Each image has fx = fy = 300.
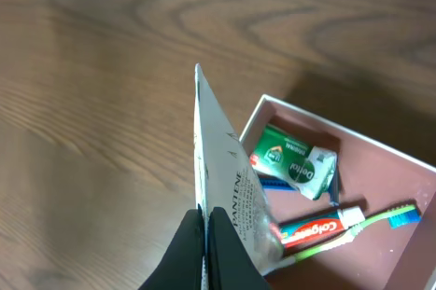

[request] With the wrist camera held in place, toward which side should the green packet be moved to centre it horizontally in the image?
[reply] left
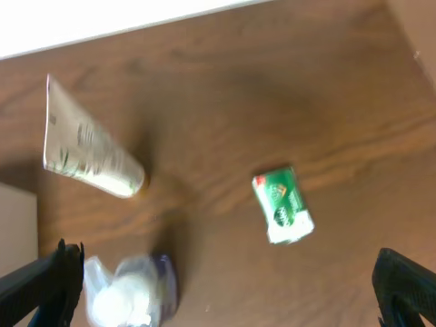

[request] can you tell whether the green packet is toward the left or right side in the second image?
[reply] right
